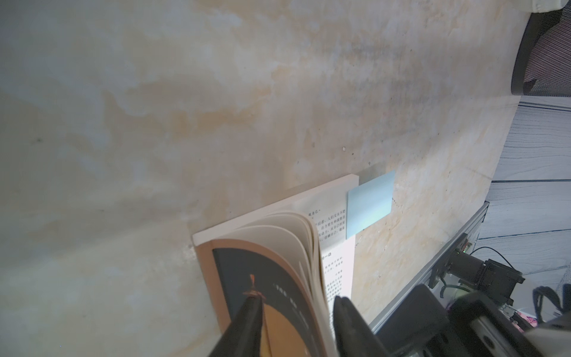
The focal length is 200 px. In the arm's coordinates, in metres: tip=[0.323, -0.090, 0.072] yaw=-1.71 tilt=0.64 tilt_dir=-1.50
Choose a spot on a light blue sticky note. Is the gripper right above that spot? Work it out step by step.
Light blue sticky note: pixel (369, 206)
Going straight down, the gripper lands at: (249, 248)
Gap right in the picture ≈ 0.150 m
Gap up in the picture ≈ -0.018 m, after correcting for the viewing angle (in raw pixels, the point is above the landing spot)
Picture right, in the arm's axes = (cos(yaw), sin(yaw)) = (cos(-1.71), sin(-1.71)) = (-0.139, -0.990)
Picture up, in the arm's axes = (-sin(yaw), cos(yaw)) = (0.990, -0.139)
Move = gap right × picture right + gap up × picture up = 0.150 × (-0.139, -0.990) + (-0.018) × (0.990, -0.139) = (-0.039, -0.146) m
Target = tip + move = (0.323, -0.090) + (-0.039, -0.146) = (0.284, -0.236) m
Distance to move = √((-0.039)² + (-0.146)²) = 0.151 m
Lined up (within 0.02 m)? 0.151 ≥ 0.02, so no
